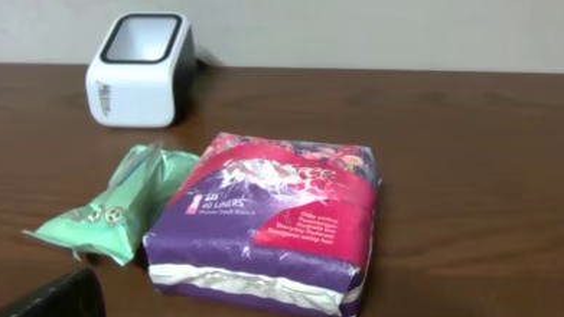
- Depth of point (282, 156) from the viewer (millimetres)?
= 321
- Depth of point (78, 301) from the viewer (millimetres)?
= 89
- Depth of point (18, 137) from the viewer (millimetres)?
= 494
